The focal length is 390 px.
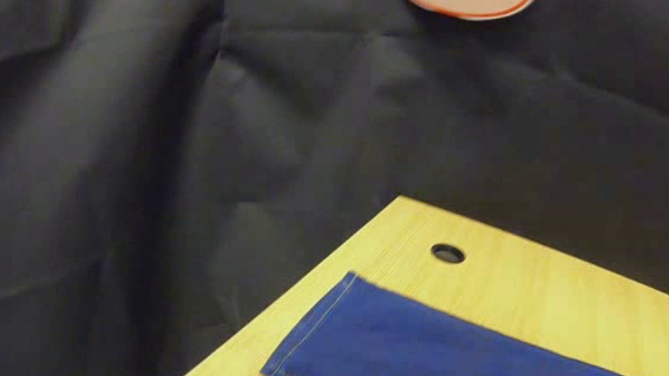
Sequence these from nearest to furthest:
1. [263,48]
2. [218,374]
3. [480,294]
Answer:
1. [218,374]
2. [480,294]
3. [263,48]

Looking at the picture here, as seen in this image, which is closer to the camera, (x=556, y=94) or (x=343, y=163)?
(x=556, y=94)

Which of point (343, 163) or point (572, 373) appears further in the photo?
point (343, 163)

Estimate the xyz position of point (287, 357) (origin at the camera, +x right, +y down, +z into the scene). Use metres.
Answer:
(-0.047, 0.187, 0.331)

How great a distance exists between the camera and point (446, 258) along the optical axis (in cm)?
56.7

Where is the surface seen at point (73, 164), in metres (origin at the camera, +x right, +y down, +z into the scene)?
(-0.387, -0.060, 0.471)

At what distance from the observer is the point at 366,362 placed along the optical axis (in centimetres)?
33.6

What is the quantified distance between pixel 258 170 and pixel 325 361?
0.528 meters

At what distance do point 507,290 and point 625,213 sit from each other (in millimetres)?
278

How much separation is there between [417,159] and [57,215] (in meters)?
0.628

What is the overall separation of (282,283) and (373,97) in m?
0.503

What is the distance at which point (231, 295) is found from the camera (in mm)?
842

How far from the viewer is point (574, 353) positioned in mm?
361

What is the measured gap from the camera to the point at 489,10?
477 mm

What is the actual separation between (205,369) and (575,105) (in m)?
0.646

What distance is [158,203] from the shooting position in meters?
0.661

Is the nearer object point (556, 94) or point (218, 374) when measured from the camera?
point (218, 374)

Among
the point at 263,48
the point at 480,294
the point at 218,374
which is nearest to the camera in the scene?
the point at 218,374

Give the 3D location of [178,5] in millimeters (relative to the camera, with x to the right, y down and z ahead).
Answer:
(-243, -350, 511)

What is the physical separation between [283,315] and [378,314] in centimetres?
11.1

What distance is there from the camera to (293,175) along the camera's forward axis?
788 millimetres

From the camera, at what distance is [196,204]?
76.4cm

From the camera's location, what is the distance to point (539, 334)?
400 millimetres
